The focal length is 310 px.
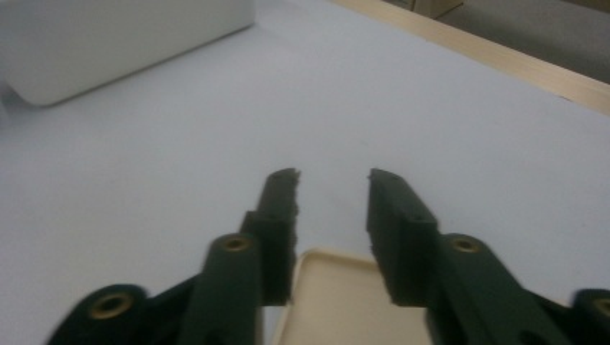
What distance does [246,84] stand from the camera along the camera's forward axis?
31.8 cm

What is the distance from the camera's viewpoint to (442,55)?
13.70 inches

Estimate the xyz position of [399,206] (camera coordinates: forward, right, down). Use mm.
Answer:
(79, 24, 9)

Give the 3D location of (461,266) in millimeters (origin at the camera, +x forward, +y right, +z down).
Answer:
(62, 31, 19)

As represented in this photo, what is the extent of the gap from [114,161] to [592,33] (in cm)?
238.4

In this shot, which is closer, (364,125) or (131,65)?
(364,125)

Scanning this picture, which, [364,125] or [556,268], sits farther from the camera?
[364,125]

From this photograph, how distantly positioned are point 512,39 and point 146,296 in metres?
2.15

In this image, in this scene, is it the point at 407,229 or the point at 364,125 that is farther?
the point at 364,125

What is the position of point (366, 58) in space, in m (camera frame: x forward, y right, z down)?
(0.346, 0.068, -0.127)

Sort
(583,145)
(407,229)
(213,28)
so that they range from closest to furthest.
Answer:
1. (407,229)
2. (583,145)
3. (213,28)

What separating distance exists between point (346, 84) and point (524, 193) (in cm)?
18.1

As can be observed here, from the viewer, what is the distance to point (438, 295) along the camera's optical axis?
67 mm

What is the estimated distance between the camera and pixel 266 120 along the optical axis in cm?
28.3

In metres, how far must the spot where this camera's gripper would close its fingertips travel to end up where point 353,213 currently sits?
0.11

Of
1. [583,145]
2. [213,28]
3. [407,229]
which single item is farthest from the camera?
[213,28]

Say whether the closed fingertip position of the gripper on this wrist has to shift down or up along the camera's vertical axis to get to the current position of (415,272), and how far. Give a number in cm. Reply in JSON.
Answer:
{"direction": "down", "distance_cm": 1.7}

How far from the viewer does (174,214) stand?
22.1cm

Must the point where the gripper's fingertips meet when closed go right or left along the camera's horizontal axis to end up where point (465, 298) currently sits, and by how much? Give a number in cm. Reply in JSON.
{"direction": "right", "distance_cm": 2.0}

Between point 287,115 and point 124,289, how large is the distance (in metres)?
0.24

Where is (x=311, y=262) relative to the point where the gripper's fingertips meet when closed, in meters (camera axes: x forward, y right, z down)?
(0.079, -0.005, 0.048)

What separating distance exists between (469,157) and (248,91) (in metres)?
0.21

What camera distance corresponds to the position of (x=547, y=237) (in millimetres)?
203

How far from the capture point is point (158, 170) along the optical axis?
0.810ft

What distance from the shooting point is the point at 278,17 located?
0.41 m

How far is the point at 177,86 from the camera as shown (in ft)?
1.04

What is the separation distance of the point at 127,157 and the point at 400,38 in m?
0.32
